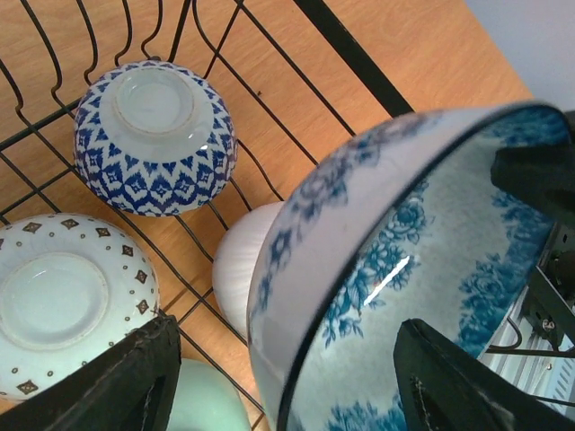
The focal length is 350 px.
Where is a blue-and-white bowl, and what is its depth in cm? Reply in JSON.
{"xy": [156, 144], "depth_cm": 21.5}
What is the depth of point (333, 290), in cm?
6.1
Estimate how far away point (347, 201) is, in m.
0.069
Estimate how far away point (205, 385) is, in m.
0.223
